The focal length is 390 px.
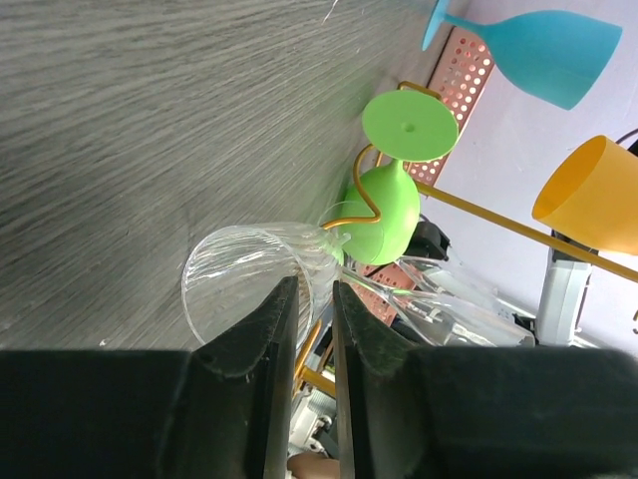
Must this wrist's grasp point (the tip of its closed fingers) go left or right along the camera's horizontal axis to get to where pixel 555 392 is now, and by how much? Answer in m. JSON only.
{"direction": "right", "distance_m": 0.022}

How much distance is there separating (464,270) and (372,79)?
517mm

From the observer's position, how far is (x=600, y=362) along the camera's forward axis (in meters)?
0.034

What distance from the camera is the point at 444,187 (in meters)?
0.969

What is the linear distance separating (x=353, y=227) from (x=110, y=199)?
0.302 meters

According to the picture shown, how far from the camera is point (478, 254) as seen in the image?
104.0cm

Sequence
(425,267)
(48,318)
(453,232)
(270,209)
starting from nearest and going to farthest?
(48,318) < (270,209) < (425,267) < (453,232)

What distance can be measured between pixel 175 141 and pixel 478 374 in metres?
0.104

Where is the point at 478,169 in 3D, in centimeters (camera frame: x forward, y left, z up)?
(91.0, -37.1, 16.8)

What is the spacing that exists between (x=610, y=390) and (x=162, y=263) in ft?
0.428

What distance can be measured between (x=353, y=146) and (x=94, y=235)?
0.265 metres

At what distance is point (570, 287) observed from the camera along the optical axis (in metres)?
0.626

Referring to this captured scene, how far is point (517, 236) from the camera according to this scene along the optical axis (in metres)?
0.979

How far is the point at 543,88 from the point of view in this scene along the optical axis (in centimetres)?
38.8

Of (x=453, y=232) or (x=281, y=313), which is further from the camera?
(x=453, y=232)

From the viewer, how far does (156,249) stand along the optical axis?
0.128 metres

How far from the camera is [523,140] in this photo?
834mm

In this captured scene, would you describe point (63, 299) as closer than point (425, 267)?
Yes

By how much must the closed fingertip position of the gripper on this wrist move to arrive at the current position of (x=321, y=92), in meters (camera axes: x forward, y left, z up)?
(0.052, -0.003, 0.094)

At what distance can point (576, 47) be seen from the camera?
0.358 metres

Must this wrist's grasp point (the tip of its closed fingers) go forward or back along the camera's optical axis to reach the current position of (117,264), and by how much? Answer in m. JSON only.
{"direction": "back", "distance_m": 0.037}

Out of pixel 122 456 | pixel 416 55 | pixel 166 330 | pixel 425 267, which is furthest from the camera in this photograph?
pixel 425 267

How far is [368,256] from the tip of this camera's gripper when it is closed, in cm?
26.7

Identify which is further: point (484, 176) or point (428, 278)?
point (484, 176)

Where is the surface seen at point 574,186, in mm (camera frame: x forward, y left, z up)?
(316, -209, 45)

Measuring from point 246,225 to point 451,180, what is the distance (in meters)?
0.856

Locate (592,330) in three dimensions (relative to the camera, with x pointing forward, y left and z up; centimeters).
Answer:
(100.3, -70.9, -23.2)
